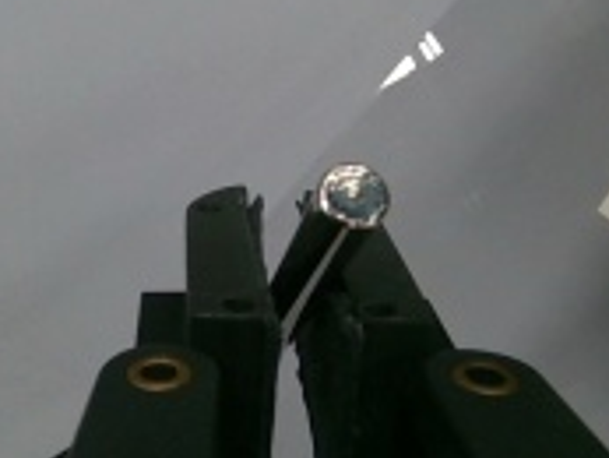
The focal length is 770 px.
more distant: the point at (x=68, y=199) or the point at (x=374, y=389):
point at (x=68, y=199)
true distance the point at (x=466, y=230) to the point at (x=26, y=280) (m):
0.119
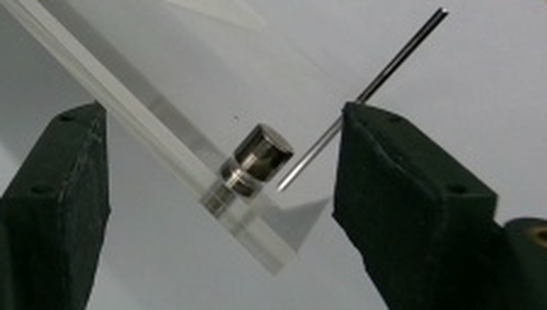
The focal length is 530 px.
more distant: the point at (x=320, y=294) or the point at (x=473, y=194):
point at (x=320, y=294)
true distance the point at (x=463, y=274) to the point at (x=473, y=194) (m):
0.011
